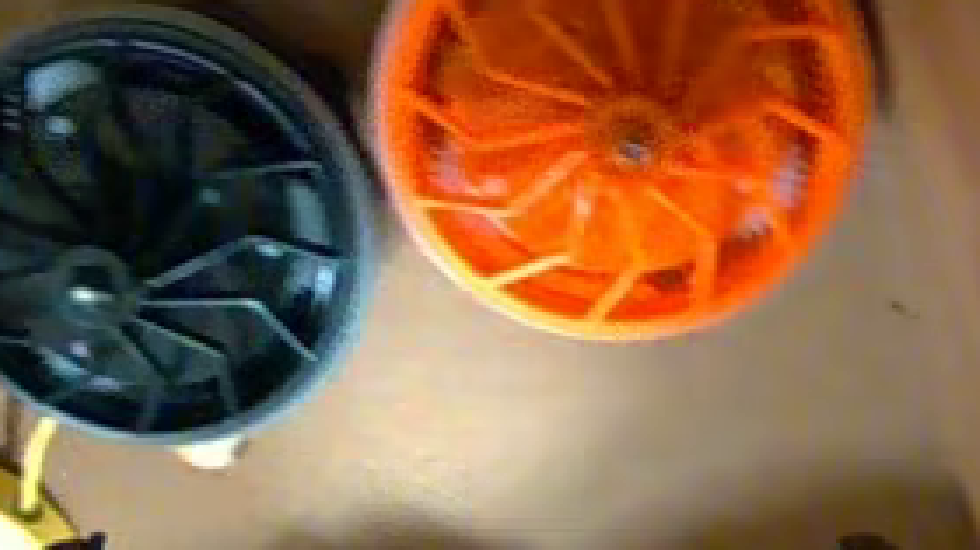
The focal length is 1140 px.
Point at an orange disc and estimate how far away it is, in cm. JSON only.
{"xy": [624, 50], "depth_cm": 12.3}
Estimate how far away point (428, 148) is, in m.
0.127
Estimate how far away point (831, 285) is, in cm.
15.1
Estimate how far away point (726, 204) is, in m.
0.126
